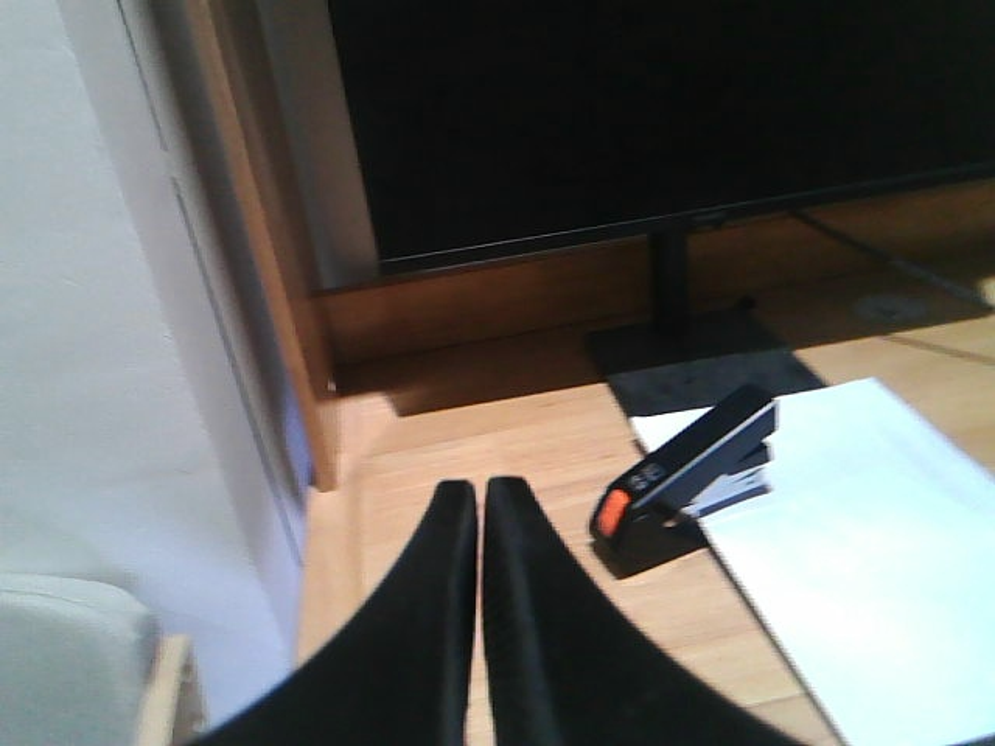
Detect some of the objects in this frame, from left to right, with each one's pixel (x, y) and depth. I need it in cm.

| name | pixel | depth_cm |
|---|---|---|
| black computer monitor | [484, 129] | 56.3 |
| black stapler | [647, 518] | 48.7 |
| white paper sheet | [868, 560] | 47.1 |

